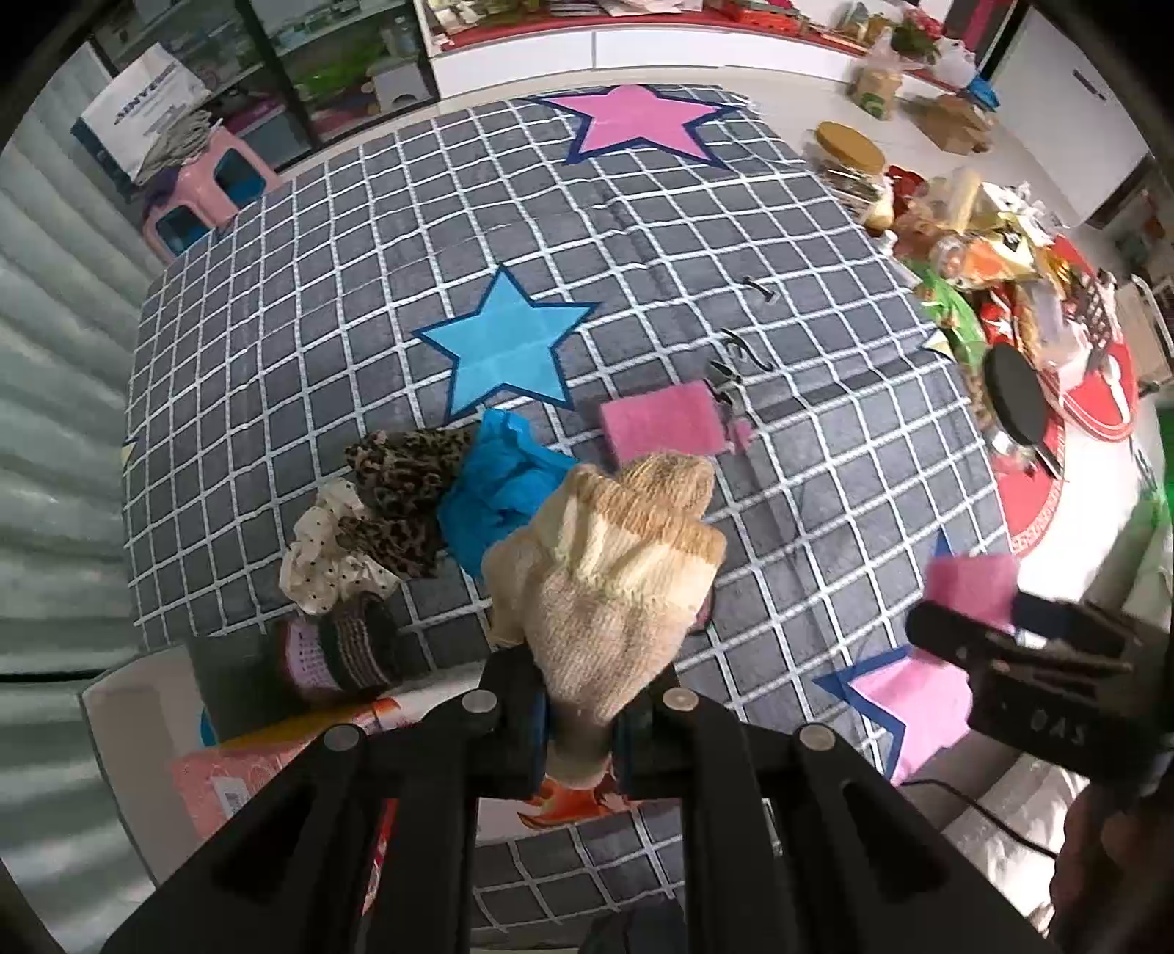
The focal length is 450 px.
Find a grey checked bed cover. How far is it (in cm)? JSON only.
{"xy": [279, 346], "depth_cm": 31.0}
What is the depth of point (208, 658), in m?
0.180
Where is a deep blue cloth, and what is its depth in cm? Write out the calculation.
Position in the image: (507, 475)
Edges: (446, 542), (531, 437)
Apparent size = sqrt((531 - 446)^2 + (542 - 437)^2) = 135 px
Physical size ≈ 7.6 cm
Distance = focal length * physical size / apparent size = 450 * 7.6 / 135 = 25.3 cm
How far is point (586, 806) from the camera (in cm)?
18.8
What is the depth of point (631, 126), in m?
0.354
